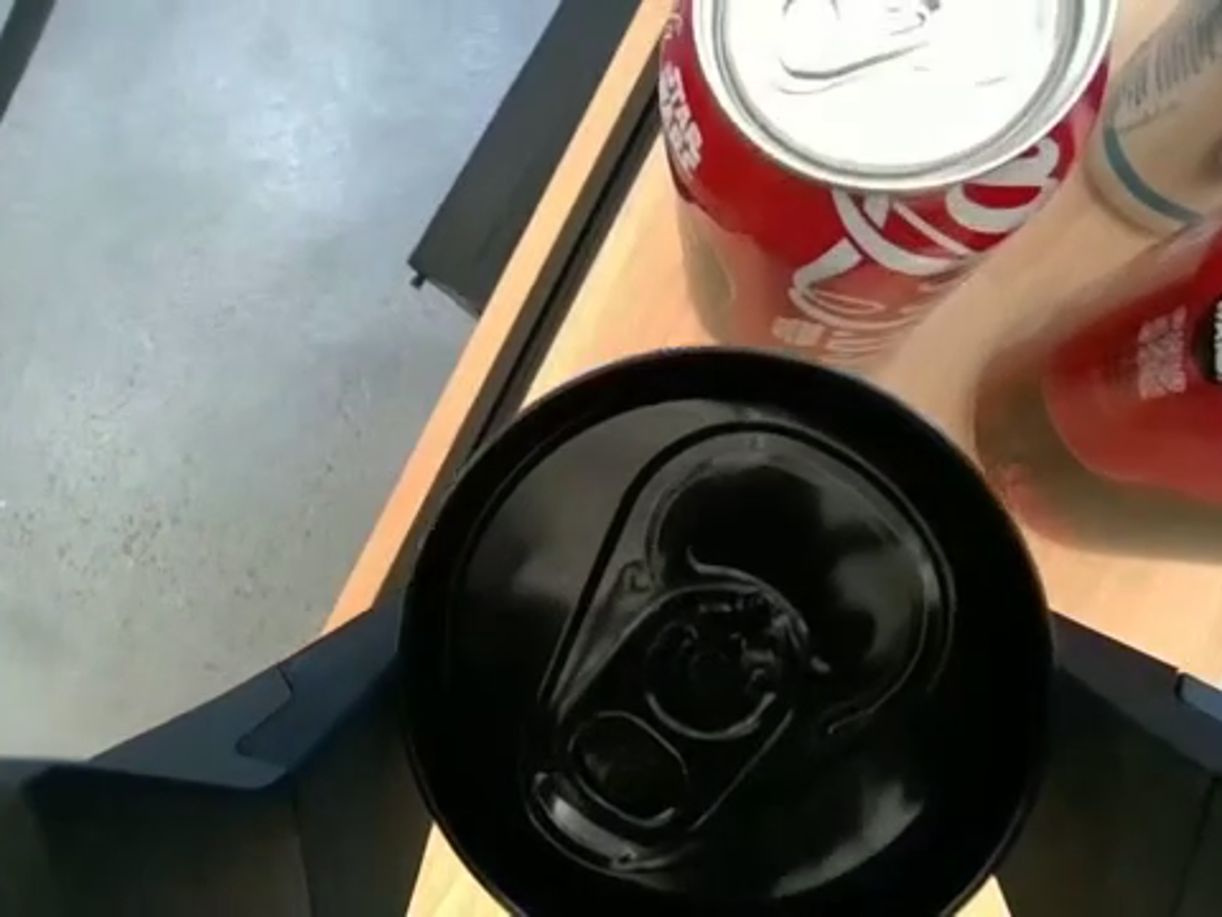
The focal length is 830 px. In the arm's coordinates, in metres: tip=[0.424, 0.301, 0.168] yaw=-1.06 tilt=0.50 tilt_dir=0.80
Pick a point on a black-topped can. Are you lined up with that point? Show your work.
Black-topped can: at (729, 668)
Going straight down, the gripper lands at: (661, 611)
Error right in the picture ≈ 0.009 m
Error up in the picture ≈ -0.005 m
Picture right, in the arm's axes = (cos(yaw), sin(yaw)) = (cos(-1.06), sin(-1.06)) = (0.489, -0.872)
Picture up, in the arm's axes = (-sin(yaw), cos(yaw)) = (0.872, 0.489)
Move = error right * picture right + error up * picture up = 0.009 * (0.489, -0.872) + (-0.005) * (0.872, 0.489) = (0.000, -0.010) m
New position = tip + move = (0.424, 0.301) + (0.000, -0.010) = (0.424, 0.291) m
Distance to move = sqrt(0.000^2 + (-0.010)^2) = 0.010 m
Lined up (within 0.02 m)? 0.010 < 0.02, so yes
